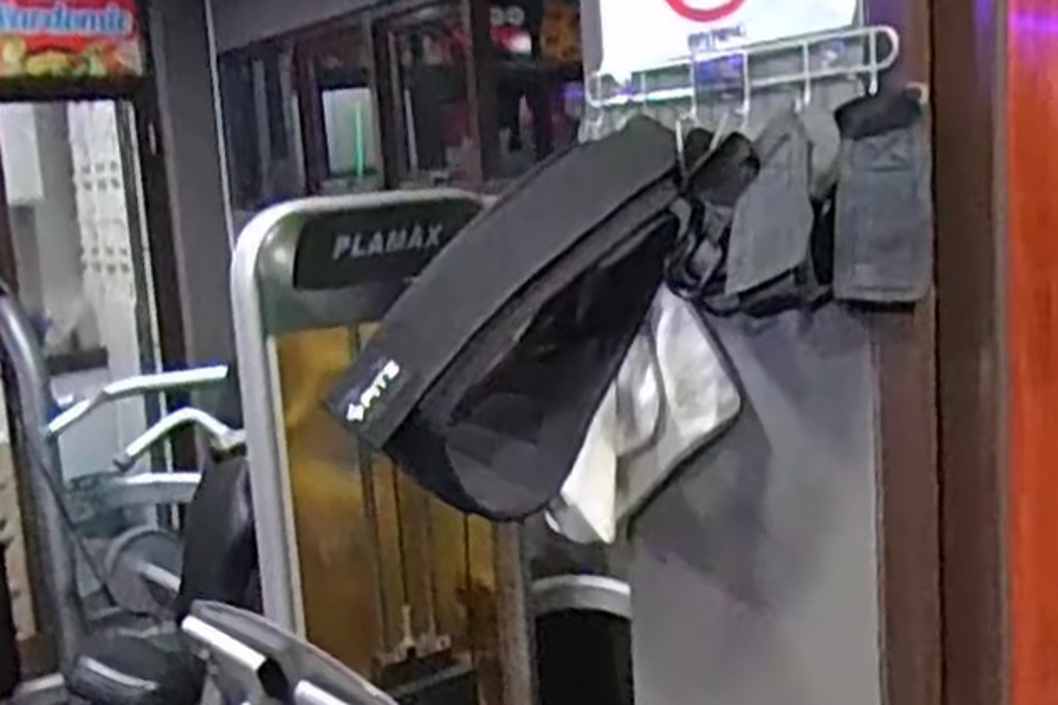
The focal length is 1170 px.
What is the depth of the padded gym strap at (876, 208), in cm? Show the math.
Edges: (883, 89), (883, 304)
Actual size ≈ 16.1 cm
Size in the image = 304 − 89 = 215 px
Distance = focal length × actual size / size in the image = 1170 × 16.1 / 215 = 87.6 cm
